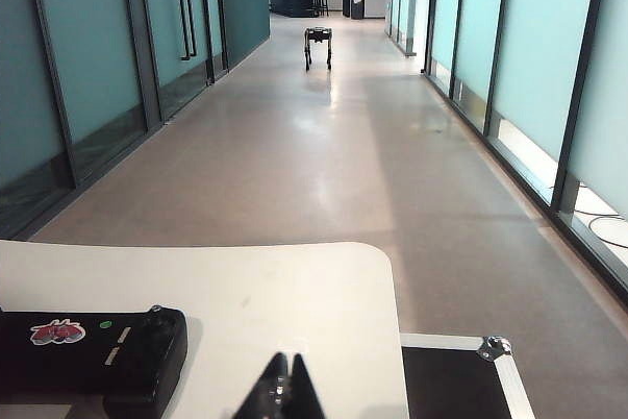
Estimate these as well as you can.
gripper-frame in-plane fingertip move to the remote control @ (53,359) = Left by 220 mm, down by 245 mm.
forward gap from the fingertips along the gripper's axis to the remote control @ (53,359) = 183 mm.
